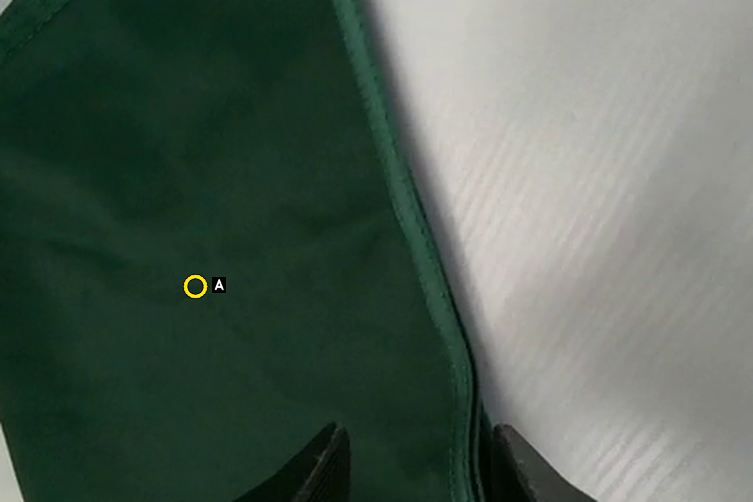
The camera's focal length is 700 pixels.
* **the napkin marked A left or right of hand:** left
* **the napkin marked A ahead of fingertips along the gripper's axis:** 3.6 in
